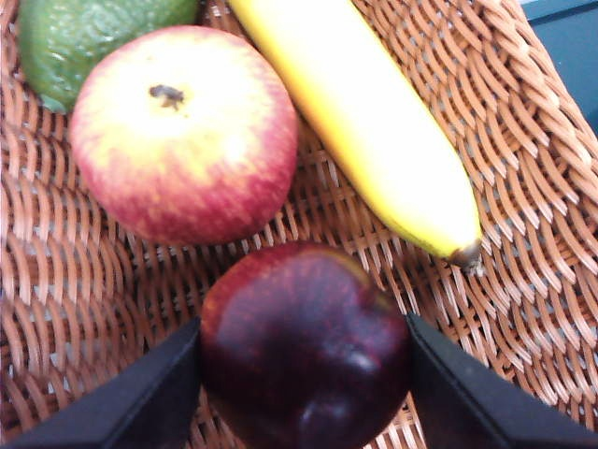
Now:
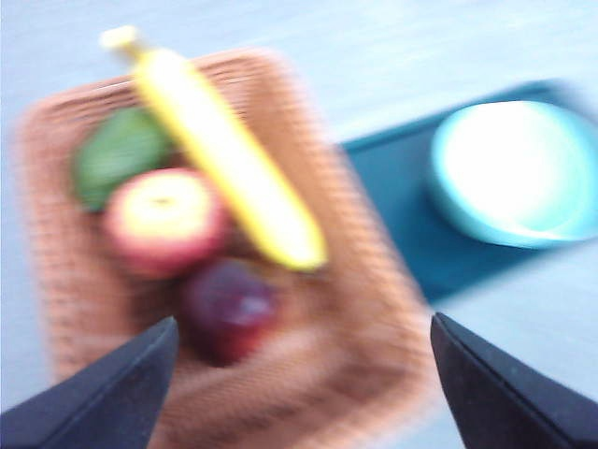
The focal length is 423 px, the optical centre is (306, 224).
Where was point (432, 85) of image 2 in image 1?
out of view
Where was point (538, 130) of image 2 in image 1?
out of view
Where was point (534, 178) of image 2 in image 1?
out of view
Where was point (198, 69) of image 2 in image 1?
out of view
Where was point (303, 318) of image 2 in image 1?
hidden
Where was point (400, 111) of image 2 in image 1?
out of view
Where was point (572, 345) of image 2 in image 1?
out of view
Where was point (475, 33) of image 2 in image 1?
out of view
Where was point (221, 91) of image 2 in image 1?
out of view
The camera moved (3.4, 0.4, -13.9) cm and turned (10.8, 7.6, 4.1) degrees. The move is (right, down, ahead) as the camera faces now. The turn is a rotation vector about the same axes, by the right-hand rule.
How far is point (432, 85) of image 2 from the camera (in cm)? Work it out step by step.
Match in image 1: out of view, so can't triangulate
Estimated depth ≈ 43.4 cm
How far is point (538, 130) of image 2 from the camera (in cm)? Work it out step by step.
Match in image 1: out of view, so can't triangulate
Estimated depth ≈ 36.5 cm
